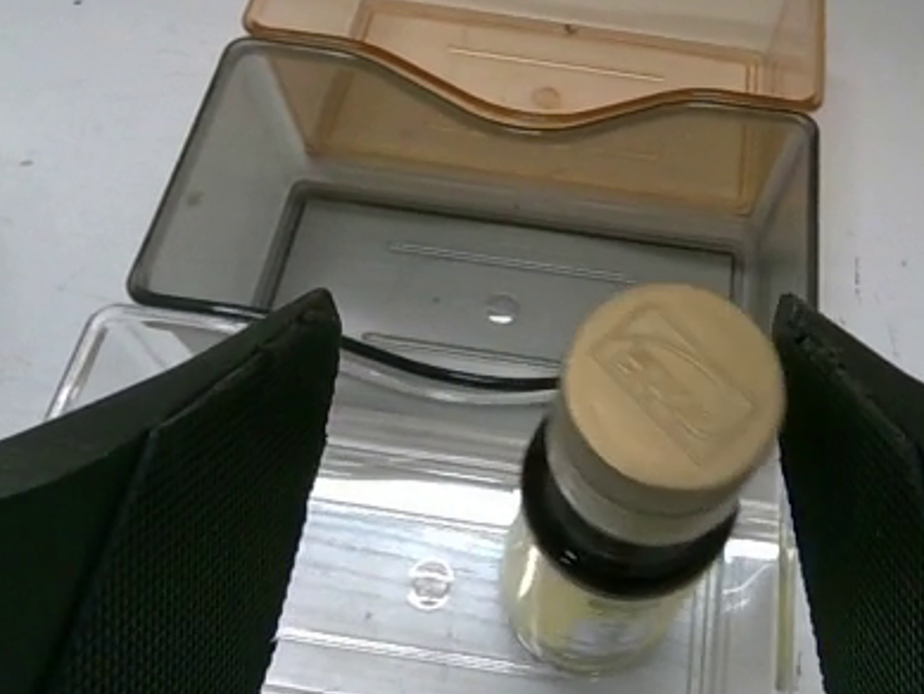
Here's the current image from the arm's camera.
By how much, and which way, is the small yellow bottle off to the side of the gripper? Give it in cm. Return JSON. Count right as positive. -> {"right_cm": 1.6}
